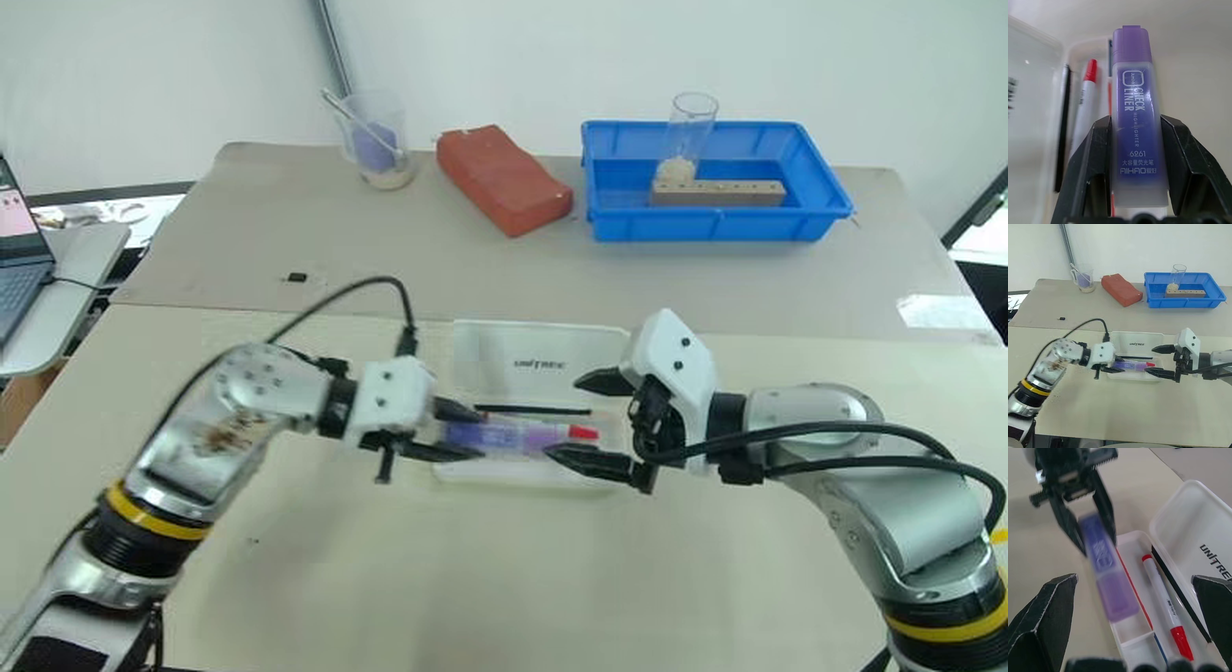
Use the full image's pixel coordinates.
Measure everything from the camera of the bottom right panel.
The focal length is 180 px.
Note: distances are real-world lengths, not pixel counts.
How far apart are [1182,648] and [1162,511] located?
0.166 metres

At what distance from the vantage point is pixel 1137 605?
0.492 ft

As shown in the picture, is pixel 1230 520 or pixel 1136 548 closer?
pixel 1230 520

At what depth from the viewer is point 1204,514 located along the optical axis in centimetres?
20.4

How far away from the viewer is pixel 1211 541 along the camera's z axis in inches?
7.69

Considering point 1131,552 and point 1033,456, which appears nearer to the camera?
point 1033,456

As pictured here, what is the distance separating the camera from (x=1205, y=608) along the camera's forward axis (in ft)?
0.293

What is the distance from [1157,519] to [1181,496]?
0.043 m

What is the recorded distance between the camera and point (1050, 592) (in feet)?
0.236

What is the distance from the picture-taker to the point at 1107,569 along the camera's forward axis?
0.160 meters

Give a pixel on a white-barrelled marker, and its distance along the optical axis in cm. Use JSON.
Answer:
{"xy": [1163, 600], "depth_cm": 20.9}

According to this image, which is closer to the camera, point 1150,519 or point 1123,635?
point 1123,635

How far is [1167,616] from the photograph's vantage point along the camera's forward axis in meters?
0.200

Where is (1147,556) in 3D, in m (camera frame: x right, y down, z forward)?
(0.037, -0.005, 0.243)

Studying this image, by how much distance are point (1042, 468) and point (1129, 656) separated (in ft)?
0.632

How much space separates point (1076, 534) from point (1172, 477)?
0.279 m

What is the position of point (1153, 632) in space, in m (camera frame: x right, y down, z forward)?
(0.035, 0.075, 0.191)

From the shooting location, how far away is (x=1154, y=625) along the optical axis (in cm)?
19.8
